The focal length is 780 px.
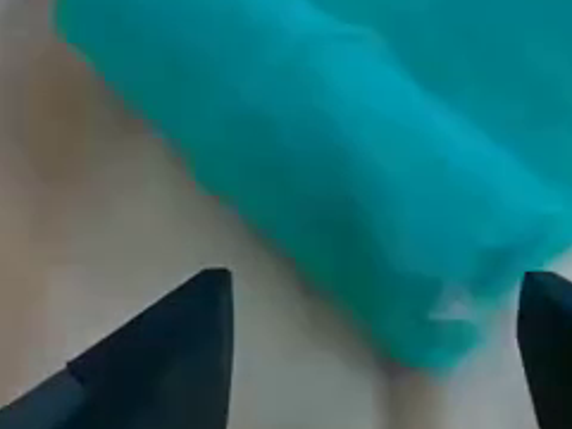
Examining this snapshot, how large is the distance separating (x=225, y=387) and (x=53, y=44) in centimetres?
11.1

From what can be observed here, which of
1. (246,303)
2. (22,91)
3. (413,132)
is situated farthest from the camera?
(22,91)

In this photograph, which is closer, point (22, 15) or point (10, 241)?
point (10, 241)

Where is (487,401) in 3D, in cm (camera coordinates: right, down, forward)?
(3.2, 2.9, 12.3)

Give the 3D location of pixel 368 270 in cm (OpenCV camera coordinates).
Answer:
(1.3, 0.8, 11.8)

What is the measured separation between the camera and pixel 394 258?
113 millimetres

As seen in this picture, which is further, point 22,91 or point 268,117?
point 22,91

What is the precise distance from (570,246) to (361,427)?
48 millimetres

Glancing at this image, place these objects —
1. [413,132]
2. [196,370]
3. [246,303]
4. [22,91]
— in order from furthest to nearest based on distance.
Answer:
[22,91]
[246,303]
[413,132]
[196,370]

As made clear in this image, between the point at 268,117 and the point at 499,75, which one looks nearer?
the point at 268,117

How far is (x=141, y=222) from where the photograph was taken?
0.151 metres

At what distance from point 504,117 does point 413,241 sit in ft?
0.166

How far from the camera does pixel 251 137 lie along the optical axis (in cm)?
12.8

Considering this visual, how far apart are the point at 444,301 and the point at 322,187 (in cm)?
2.5

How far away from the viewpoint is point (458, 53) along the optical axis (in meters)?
0.158

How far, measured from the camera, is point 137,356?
0.079 metres

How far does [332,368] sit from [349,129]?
40mm

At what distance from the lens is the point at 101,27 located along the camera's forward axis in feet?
0.476

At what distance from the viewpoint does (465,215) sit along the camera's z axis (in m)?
0.111

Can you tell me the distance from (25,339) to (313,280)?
0.054 m

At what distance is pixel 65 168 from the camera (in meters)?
0.161

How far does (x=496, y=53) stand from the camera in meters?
0.156

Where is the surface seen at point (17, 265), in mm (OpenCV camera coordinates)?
(-51, 10, 150)
